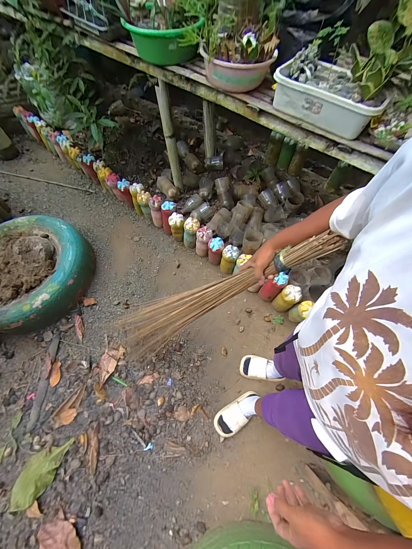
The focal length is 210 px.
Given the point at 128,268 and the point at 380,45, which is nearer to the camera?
the point at 380,45

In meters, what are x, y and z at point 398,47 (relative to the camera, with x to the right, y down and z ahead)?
(0.454, -0.538, 0.501)

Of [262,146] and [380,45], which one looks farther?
[262,146]

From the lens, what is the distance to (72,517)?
31.39 inches

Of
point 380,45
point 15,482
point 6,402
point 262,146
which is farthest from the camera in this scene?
point 262,146

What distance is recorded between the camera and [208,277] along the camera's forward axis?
129.0 cm

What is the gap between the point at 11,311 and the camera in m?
1.003

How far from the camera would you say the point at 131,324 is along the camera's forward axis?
3.674ft

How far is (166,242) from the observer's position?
1.391 meters

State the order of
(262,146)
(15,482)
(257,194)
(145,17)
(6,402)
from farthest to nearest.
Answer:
(262,146), (257,194), (6,402), (15,482), (145,17)

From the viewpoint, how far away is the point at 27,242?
1153 millimetres

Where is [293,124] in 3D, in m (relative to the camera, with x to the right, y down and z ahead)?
(0.287, -0.491, 0.695)

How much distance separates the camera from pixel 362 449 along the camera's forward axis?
0.719ft

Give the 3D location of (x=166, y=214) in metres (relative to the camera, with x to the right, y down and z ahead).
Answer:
(-0.232, -0.353, 1.253)

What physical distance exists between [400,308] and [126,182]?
4.831 feet

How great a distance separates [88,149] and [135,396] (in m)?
1.694

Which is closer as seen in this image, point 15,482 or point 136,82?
point 15,482

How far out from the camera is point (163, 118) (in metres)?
1.027

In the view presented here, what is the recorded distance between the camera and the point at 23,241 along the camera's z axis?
1.153 m

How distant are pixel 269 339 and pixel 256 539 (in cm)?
71.1

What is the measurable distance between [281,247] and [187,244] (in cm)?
90.2

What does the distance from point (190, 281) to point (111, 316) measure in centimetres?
47.9

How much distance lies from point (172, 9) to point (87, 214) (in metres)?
1.155
